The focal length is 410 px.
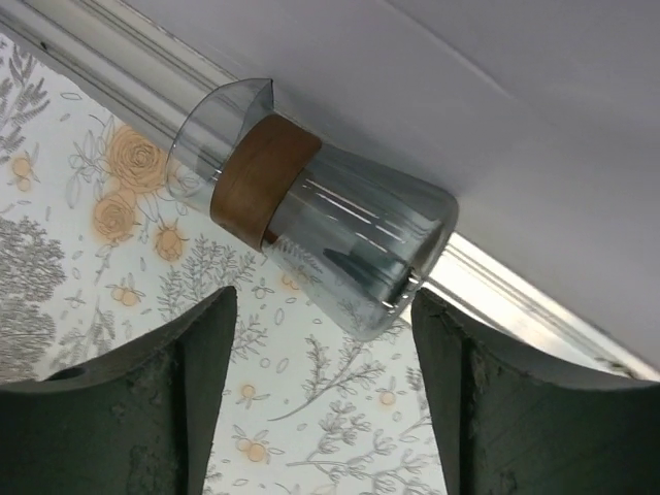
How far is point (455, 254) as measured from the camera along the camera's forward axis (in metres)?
0.283

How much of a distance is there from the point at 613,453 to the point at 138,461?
0.074 m

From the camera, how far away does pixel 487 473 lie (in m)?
0.081

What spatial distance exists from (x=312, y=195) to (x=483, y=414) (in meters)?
0.127

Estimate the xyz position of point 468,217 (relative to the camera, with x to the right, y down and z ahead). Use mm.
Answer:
(80, -18, 229)

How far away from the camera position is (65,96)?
0.248 meters

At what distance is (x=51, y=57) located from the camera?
24.8 cm

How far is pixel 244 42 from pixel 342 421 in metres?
0.227

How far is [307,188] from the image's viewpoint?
0.617 ft

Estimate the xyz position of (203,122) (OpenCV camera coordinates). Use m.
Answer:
(-0.062, -0.063, 0.199)

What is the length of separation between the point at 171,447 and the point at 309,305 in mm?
169

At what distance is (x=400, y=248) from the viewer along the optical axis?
0.182 meters

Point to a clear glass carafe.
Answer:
(310, 242)

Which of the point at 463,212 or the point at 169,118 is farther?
the point at 169,118

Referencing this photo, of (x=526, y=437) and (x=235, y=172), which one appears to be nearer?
(x=526, y=437)

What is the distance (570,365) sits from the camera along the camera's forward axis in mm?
79

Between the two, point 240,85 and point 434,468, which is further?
point 434,468

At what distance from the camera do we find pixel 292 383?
25.9cm
